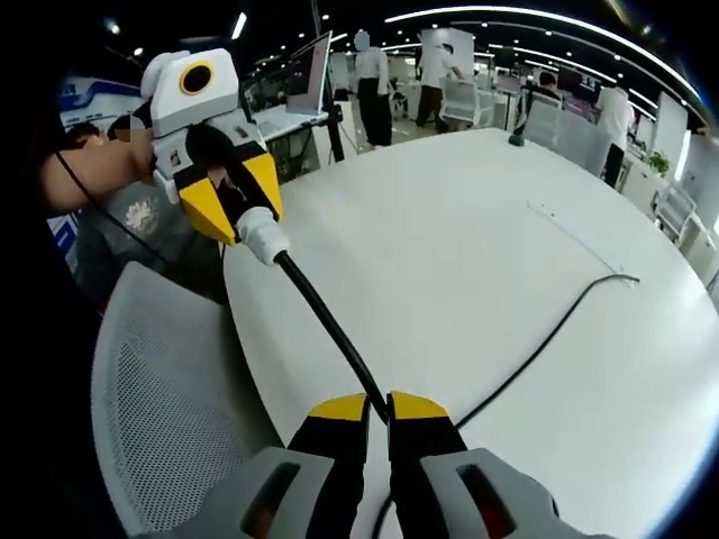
> Report the depth value at the spot at pixel (238, 224). [m] Digits only.
0.115
> Checking: how far is the spot at pixel (445, 89) from the spot at pixel (484, 366) in m? Digits only.
2.854
> Estimate the true distance between the spot at pixel (530, 346) and the spot at pixel (238, 224). [m] Digits only.
0.305
> Hey, which is nearer the camera, the spot at pixel (445, 89) or the spot at pixel (476, 217)?
spot at pixel (476, 217)
> Who is nearer to the camera, the spot at pixel (484, 366) or the spot at pixel (508, 126)?
spot at pixel (484, 366)
> depth from camera for the spot at pixel (483, 407)
[m] Digits only.
0.193
> Would you say the spot at pixel (530, 346) sits under 0.12 metres away from the camera?
No.
